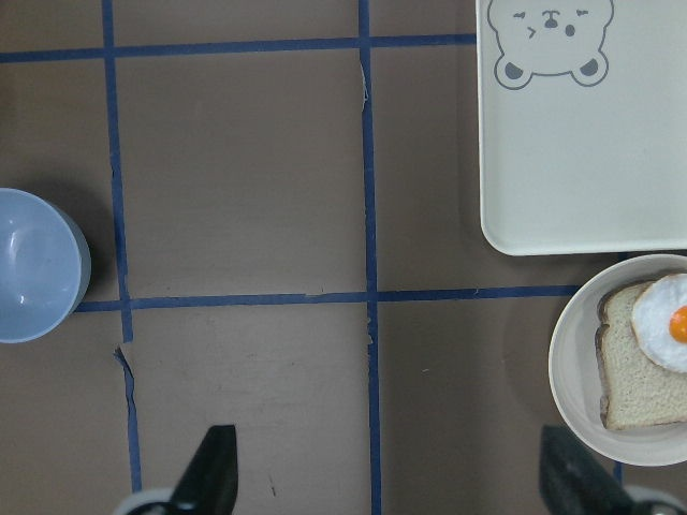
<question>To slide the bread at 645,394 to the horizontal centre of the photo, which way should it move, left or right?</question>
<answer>left</answer>
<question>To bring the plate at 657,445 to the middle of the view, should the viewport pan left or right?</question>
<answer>right</answer>
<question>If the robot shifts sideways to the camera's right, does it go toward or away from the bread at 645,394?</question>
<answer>toward</answer>
